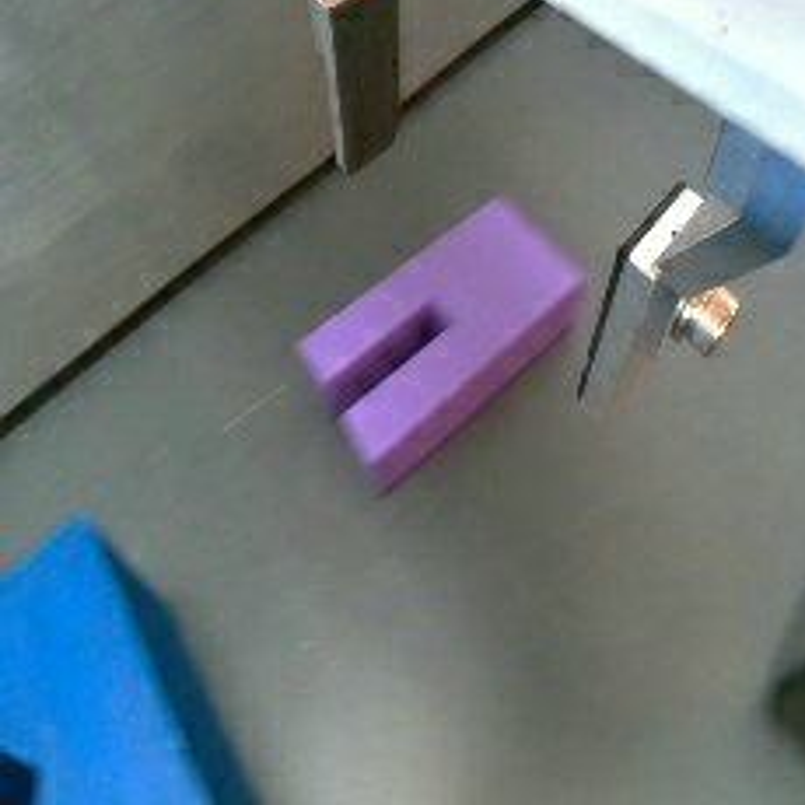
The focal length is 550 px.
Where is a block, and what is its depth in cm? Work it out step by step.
Pixel: (407, 362)
Endpoints: (341, 417), (562, 252)
Size in the image = sqrt((562 - 341)^2 + (417 - 252)^2) = 276 px
Real size: about 10.3 cm
Depth = focal length * real size / size in the image = 550 * 10.3 / 276 = 20.5 cm
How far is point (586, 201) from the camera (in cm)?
27.0
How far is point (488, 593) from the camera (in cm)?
18.0
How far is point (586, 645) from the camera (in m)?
0.171
